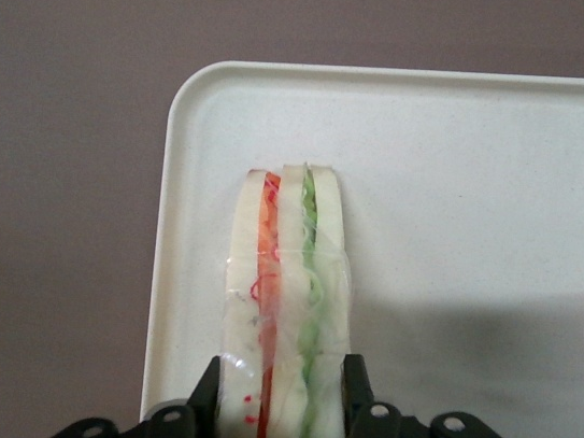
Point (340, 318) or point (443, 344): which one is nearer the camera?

point (340, 318)

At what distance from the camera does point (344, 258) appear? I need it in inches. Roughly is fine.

approx. 6 in

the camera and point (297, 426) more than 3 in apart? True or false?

true

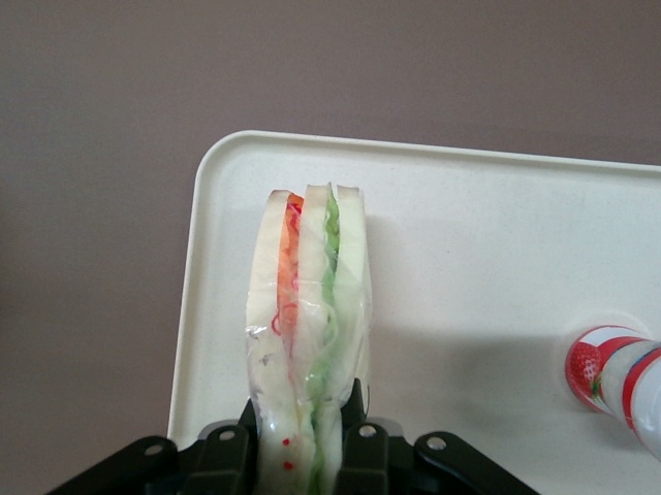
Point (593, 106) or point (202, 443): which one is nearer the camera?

point (202, 443)

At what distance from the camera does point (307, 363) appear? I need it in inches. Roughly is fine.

approx. 5 in

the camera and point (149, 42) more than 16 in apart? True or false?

false

